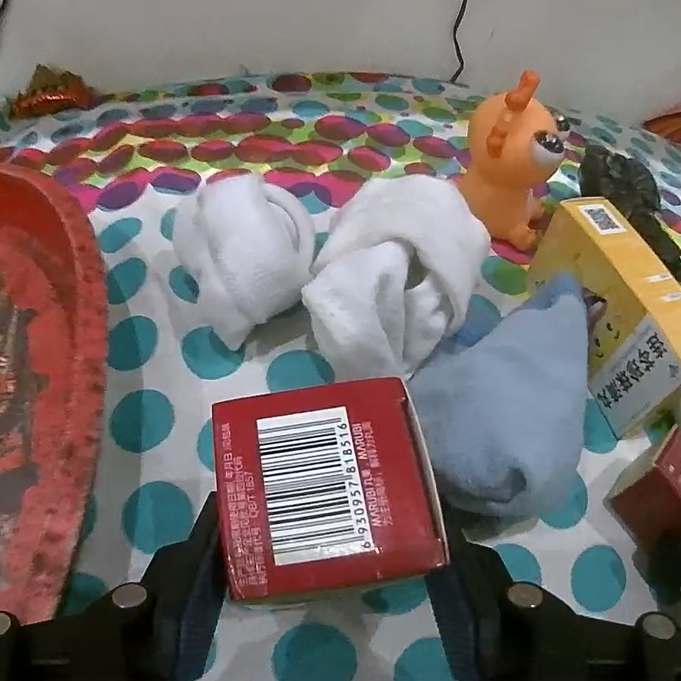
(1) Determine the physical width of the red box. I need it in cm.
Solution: Approximately 4.5 centimetres.
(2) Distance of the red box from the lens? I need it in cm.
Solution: Approximately 9.5 centimetres.
